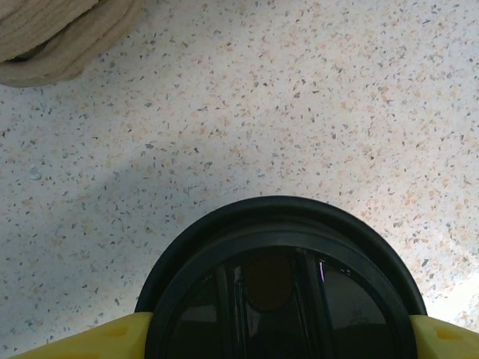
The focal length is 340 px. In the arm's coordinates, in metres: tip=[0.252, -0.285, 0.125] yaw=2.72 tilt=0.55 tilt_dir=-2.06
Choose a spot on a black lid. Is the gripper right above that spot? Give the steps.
Black lid: at (281, 307)
Where the gripper would land: (280, 335)
Gap right in the picture ≈ 0.000 m
Gap up in the picture ≈ 0.009 m
Picture right, in the arm's axes = (cos(yaw), sin(yaw)) = (cos(2.72), sin(2.72)) = (-0.912, 0.409)
Picture up, in the arm's axes = (-sin(yaw), cos(yaw)) = (-0.409, -0.912)
Move = gap right · picture right + gap up · picture up = 0.000 · (-0.912, 0.409) + 0.009 · (-0.409, -0.912) = (-0.004, -0.008) m
Goal = tip + move = (0.252, -0.285) + (-0.004, -0.008) = (0.248, -0.293) m
Distance to move = √((-0.004)² + (-0.008)²) = 0.009 m
Lined up (within 0.02 m)? 0.009 < 0.02, so yes
